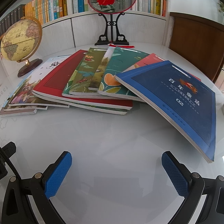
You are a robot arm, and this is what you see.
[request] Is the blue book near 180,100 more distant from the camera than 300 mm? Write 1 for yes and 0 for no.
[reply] 0
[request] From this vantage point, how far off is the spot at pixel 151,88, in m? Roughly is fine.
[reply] 0.13 m
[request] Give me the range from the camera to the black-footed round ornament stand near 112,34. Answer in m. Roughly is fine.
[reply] 0.40 m
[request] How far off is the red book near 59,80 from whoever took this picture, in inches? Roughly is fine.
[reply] 7 in
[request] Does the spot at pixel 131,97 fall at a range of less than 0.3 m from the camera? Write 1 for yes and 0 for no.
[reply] 1
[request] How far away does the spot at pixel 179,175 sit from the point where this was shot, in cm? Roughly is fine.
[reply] 6 cm
